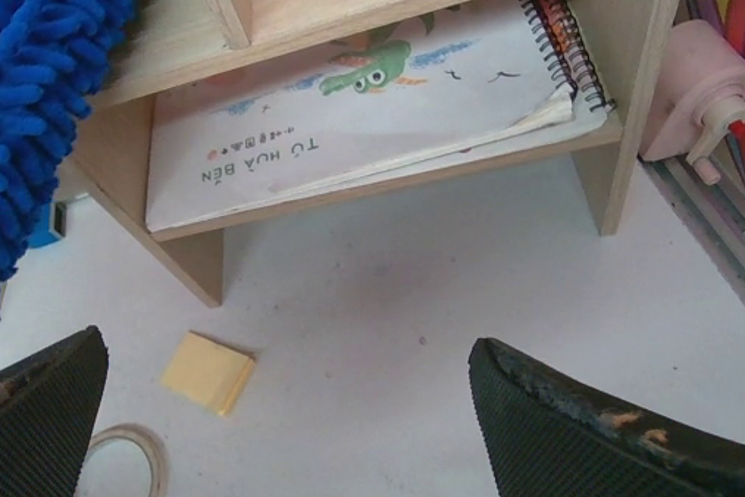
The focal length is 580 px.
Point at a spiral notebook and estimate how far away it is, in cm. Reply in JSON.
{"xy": [469, 78], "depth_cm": 36.3}
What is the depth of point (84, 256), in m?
0.60
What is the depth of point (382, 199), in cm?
51.5
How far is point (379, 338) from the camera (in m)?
0.46
